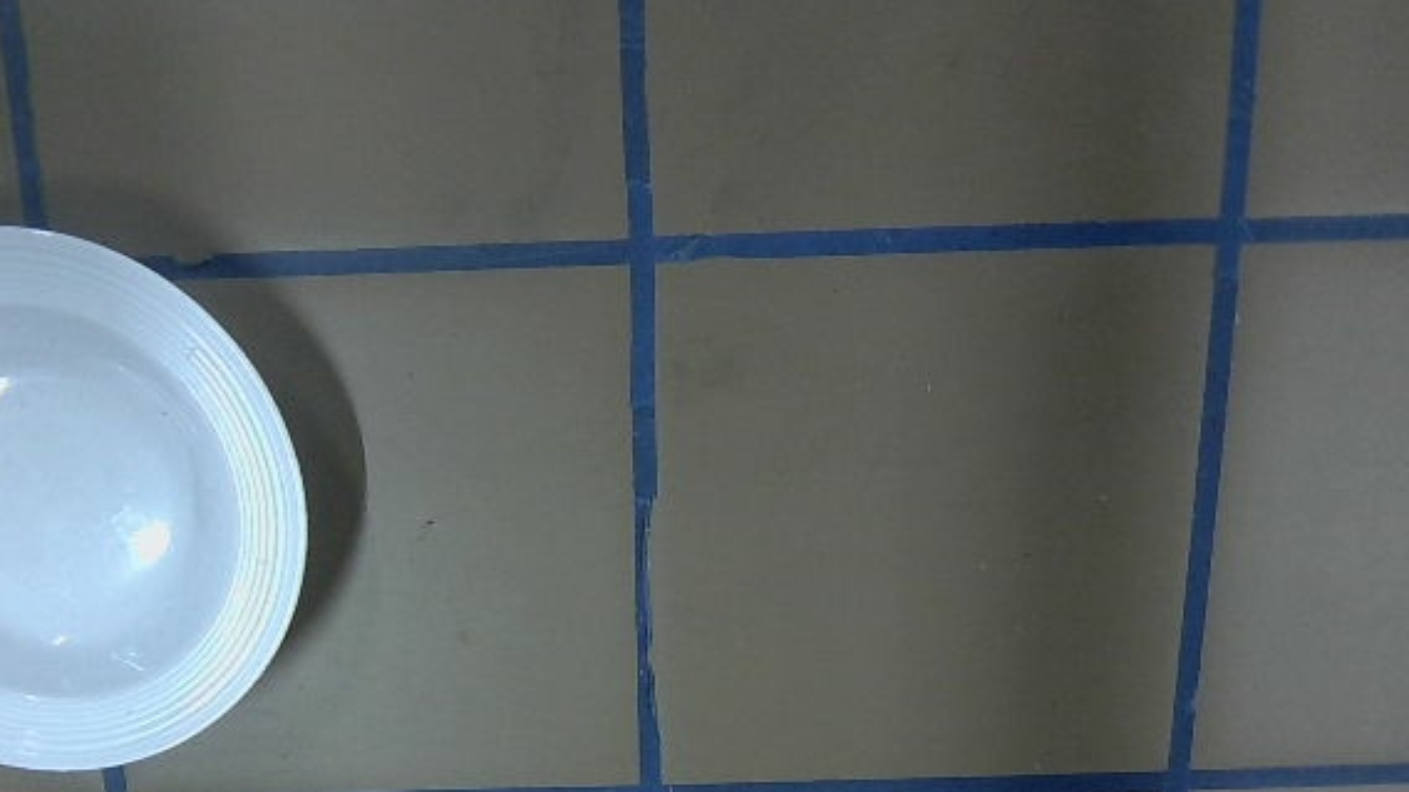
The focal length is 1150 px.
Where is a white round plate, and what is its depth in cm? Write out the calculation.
Pixel: (266, 547)
Edge pixels: (64, 234), (64, 770)
Size in the image = 770 − 234 = 536 px
Physical size ≈ 22.2 cm
Distance = focal length × physical size ÷ size in the image = 1150 × 22.2 ÷ 536 = 47.6 cm
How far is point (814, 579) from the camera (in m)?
0.50
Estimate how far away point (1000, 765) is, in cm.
52.1
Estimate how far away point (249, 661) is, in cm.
48.3
